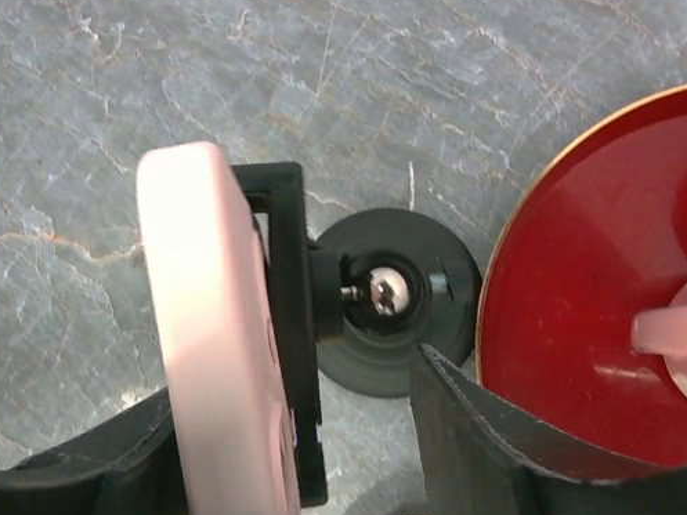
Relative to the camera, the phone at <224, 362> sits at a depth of 7.5 centimetres.
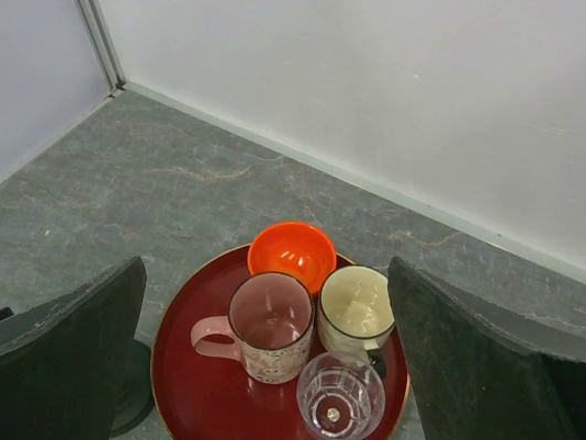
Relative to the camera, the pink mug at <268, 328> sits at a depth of 53.2 centimetres.
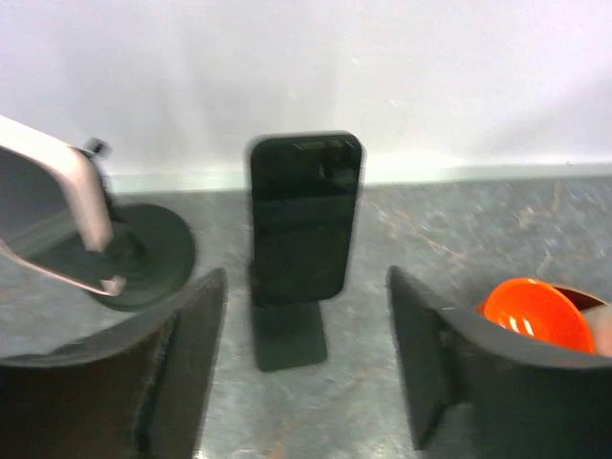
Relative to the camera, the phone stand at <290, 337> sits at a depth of 36.6 centimetres.
